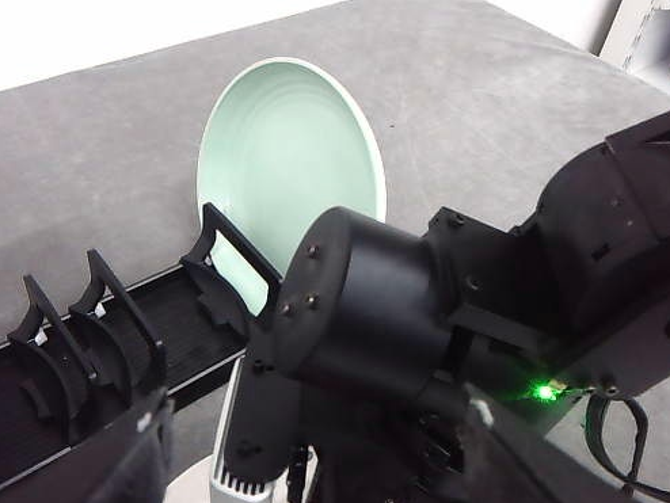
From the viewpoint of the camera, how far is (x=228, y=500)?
0.229 m

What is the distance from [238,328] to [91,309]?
4.35 inches

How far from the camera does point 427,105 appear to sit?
0.765 m

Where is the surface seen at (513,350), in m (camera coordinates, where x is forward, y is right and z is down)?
(0.203, 0.058, 0.032)

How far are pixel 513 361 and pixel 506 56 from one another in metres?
0.762

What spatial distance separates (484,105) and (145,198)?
1.423 feet

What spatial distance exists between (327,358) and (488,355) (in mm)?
53

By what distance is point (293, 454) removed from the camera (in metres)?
0.230

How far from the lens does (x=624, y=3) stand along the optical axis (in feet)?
4.814

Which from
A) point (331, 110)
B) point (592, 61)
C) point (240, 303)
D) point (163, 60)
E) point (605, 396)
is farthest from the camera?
point (592, 61)

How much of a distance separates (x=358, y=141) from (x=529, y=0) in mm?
1063

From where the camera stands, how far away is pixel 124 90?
0.719m

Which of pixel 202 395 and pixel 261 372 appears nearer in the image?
pixel 261 372

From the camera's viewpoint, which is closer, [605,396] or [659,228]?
[659,228]

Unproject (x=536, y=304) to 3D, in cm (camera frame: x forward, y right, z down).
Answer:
(19.8, 6.4, 1.7)

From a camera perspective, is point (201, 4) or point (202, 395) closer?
point (202, 395)

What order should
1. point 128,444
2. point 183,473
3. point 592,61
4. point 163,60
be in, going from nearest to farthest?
point 128,444 < point 183,473 < point 163,60 < point 592,61

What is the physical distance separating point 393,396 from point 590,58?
838 mm

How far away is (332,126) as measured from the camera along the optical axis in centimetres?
43.5

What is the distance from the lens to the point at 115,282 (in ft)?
1.373

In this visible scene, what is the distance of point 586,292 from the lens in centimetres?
18.4

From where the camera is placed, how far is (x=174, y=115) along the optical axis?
2.274 feet

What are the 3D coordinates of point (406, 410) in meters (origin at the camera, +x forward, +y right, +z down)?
(0.204, 0.023, 0.053)
